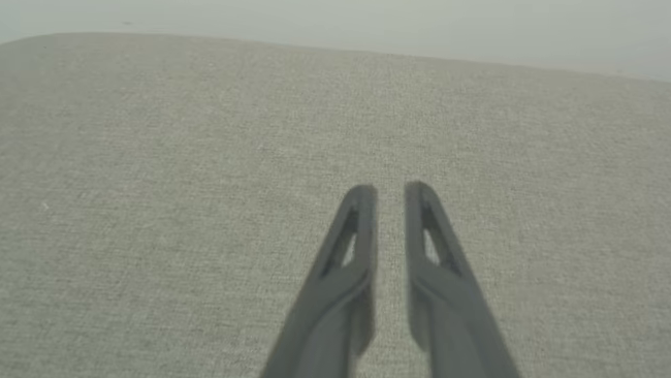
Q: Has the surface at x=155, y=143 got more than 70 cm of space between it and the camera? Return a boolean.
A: false
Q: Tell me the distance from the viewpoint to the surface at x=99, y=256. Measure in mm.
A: I'd estimate 250 mm.
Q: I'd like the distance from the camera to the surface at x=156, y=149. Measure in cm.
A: It's roughly 31.7 cm from the lens.
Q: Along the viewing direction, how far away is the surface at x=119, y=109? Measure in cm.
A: 35.8 cm or so.
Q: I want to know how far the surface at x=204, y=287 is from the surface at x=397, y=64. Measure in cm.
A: Looks like 28.3 cm.
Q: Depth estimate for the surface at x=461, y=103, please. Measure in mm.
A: It's about 372 mm away.
